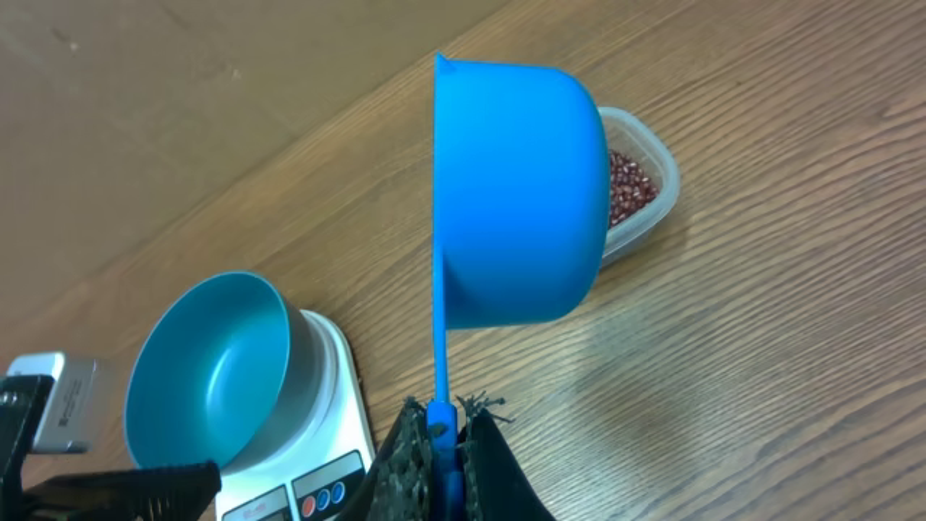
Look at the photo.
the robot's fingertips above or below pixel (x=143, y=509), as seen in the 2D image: above
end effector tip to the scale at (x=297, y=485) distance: 35.5 cm
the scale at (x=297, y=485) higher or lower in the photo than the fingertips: lower
